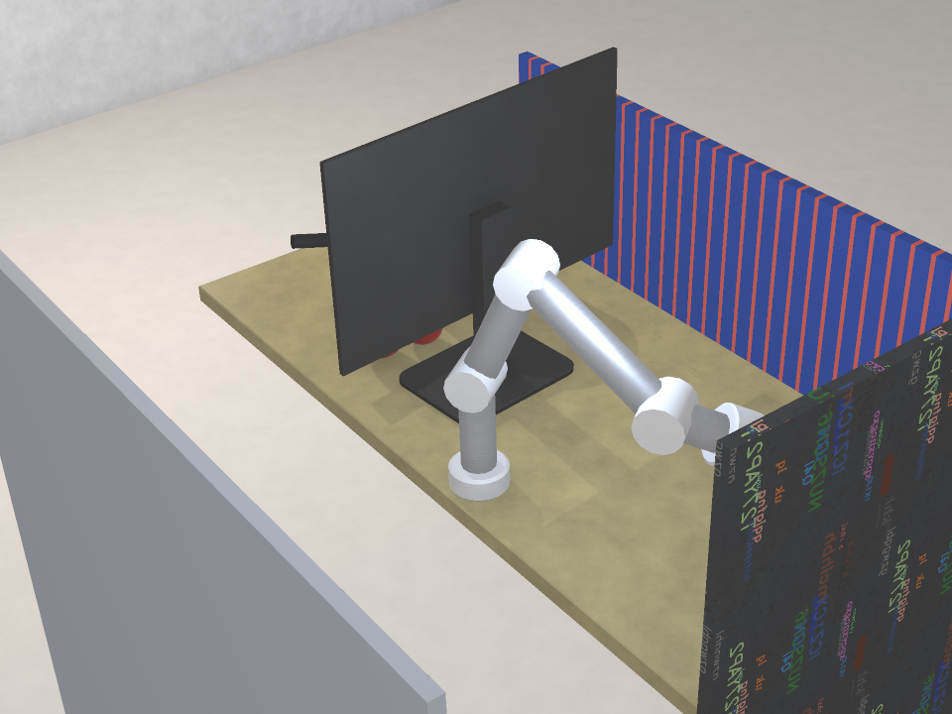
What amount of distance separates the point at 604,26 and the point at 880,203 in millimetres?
1532

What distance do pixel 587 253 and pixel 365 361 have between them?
418 mm

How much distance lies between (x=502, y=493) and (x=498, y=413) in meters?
0.18

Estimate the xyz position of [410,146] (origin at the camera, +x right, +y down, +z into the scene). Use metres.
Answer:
(-0.084, -0.268, 1.953)

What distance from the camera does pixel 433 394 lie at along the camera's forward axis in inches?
86.44

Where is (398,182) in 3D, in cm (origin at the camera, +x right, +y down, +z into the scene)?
(-10.0, -22.3, 196.5)

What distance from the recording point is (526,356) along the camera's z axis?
2.27 m

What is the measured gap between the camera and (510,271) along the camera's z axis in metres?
1.79

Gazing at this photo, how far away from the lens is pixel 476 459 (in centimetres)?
198.5

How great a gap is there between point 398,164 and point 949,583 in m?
0.86

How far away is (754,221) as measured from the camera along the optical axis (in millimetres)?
2350

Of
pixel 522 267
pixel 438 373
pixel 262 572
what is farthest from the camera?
pixel 438 373

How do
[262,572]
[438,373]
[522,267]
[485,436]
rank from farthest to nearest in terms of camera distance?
[438,373], [485,436], [522,267], [262,572]

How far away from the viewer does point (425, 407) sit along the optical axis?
7.175 ft

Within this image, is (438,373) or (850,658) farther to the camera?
(438,373)

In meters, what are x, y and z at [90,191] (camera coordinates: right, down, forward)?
(-1.131, -0.485, 4.502)

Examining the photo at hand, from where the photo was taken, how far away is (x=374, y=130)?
4794 millimetres

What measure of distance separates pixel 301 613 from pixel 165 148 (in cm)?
341.7

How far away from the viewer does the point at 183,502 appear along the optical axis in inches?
67.58

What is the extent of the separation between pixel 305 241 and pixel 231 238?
6.475 feet

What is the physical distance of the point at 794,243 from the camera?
90.30 inches

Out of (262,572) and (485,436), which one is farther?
(485,436)
